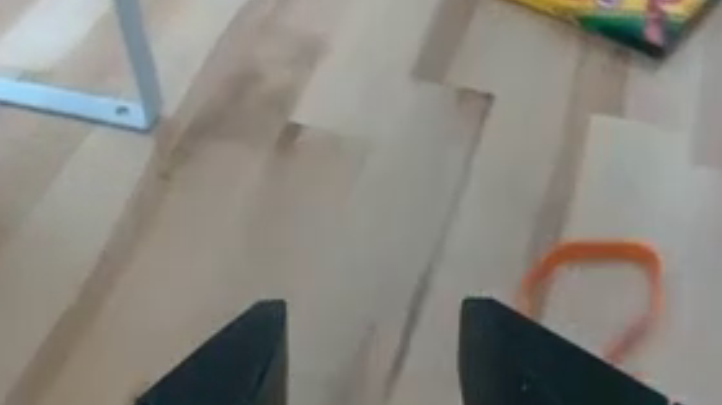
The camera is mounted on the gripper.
the point at (514, 99) depth estimate:
39.6 centimeters
the point at (449, 269) camera distance:
33.1 centimeters
the point at (189, 114) z-depth:
39.6 centimeters
